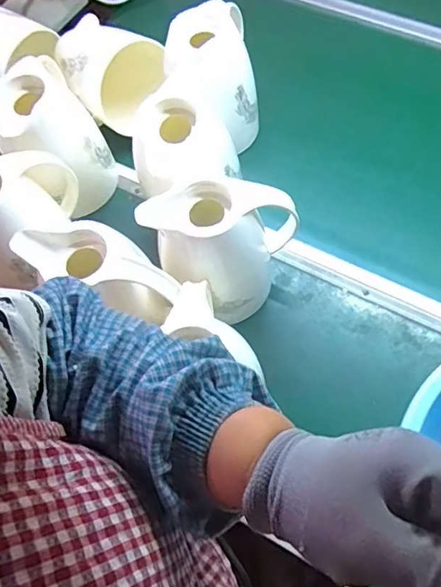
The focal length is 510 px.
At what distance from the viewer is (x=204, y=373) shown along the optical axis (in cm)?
30.4

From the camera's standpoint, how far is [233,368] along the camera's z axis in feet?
1.058

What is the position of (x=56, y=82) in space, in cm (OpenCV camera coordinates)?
(-19.4, -25.0, 61.5)

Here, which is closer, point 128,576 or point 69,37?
point 128,576

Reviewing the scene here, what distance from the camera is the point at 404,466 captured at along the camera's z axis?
22.5cm

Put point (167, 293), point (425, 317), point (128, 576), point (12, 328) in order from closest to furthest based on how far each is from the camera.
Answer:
point (128, 576) → point (12, 328) → point (167, 293) → point (425, 317)

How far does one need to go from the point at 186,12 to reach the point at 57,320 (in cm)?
46.0

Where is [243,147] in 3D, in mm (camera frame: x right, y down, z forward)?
(34, -216, 753)

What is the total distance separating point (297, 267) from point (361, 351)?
0.462ft

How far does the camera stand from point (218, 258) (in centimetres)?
56.9

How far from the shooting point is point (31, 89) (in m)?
0.609

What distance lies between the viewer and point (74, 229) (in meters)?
0.548

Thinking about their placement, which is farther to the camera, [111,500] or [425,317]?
[425,317]

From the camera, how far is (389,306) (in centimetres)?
66.9

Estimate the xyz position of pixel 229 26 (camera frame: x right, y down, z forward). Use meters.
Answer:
(0.011, -0.333, 0.636)

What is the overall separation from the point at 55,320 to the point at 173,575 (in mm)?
165

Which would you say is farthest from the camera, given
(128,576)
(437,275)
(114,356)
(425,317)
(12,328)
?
(437,275)

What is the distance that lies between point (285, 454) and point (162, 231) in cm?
34.3

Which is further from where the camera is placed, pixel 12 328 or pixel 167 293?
pixel 167 293

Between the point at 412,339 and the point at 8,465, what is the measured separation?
1.768 ft

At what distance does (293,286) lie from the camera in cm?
69.3

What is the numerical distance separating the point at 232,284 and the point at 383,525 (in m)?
0.412

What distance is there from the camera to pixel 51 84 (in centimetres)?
61.0
